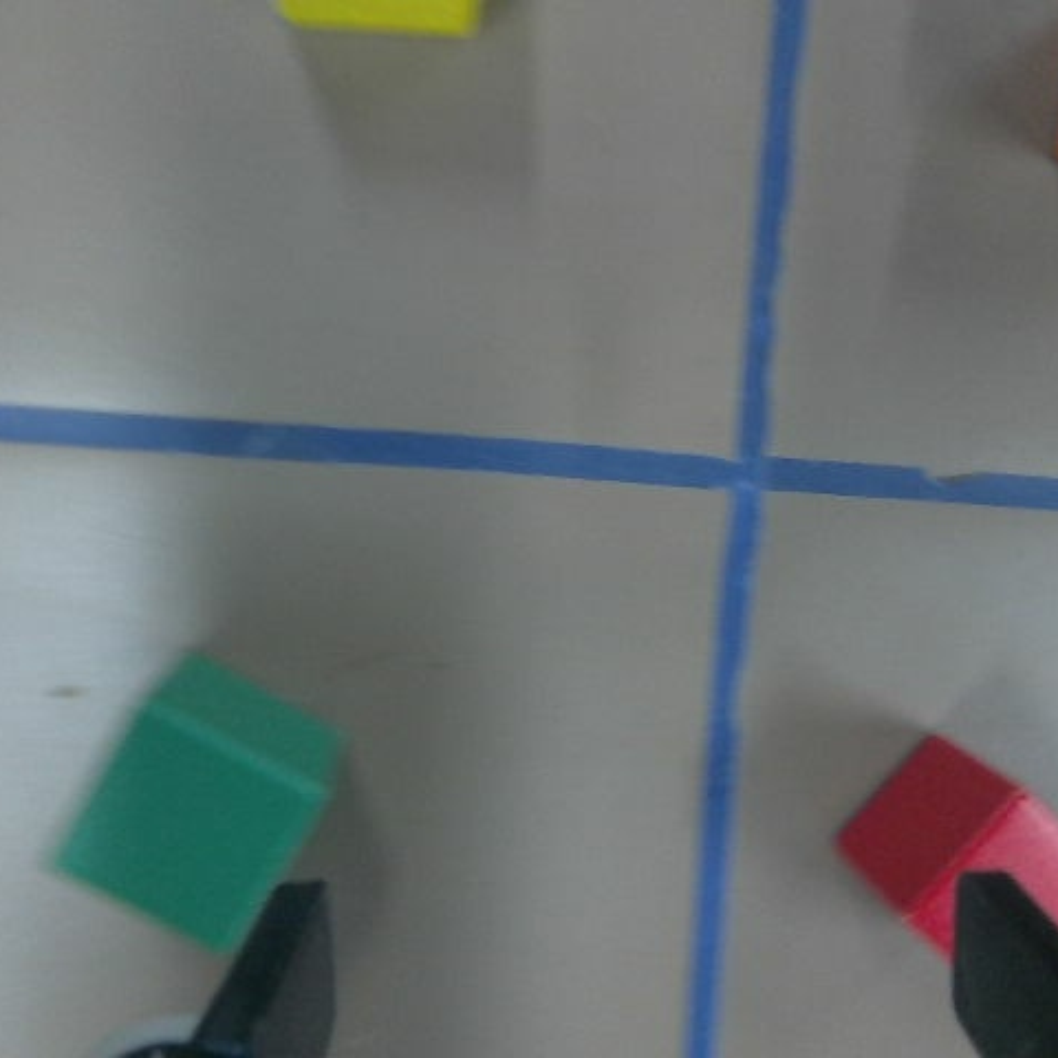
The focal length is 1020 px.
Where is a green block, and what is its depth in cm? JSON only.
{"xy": [212, 787], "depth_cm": 24.6}
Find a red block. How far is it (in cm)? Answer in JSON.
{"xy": [948, 816], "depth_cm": 28.9}
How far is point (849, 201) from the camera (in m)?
0.29
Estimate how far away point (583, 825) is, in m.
0.31
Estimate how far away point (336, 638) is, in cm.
29.5
